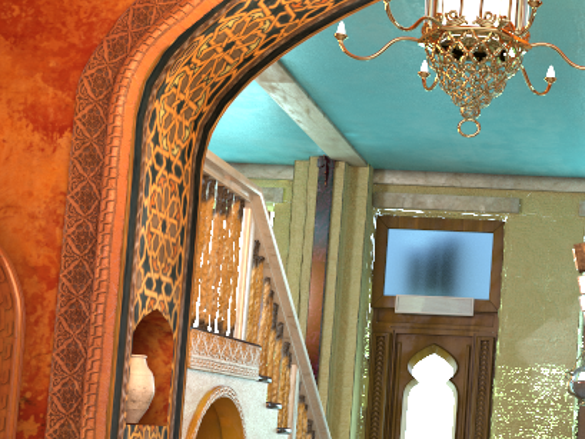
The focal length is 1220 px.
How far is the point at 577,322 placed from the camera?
45.2 ft

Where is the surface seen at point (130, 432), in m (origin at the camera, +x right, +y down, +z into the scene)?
(-0.85, 1.17, 7.02)

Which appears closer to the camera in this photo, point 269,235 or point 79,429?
point 79,429

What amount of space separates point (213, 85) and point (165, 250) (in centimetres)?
105

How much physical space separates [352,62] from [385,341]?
471 cm

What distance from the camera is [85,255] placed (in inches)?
271

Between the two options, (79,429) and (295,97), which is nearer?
(79,429)

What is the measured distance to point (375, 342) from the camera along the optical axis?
1445 cm

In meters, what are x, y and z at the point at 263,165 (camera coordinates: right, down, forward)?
(-0.32, -0.62, 14.95)

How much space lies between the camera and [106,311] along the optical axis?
6.74 metres

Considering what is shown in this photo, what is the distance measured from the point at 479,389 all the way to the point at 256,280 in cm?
492

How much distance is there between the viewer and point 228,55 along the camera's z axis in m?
7.62

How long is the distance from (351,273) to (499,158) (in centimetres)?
217

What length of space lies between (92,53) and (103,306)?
4.47 ft

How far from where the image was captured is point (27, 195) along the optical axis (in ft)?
23.1

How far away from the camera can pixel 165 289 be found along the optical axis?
7.47 meters

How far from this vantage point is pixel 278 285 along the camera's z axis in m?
10.0

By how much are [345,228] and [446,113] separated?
9.19 feet

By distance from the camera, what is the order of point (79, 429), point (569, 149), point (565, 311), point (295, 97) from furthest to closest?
point (565, 311), point (569, 149), point (295, 97), point (79, 429)

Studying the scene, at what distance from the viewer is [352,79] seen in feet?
36.4

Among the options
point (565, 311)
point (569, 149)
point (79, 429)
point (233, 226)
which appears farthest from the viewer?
point (565, 311)

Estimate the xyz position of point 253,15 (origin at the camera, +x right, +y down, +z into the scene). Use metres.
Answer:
(-0.21, -1.15, 7.41)

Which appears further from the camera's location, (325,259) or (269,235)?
(325,259)
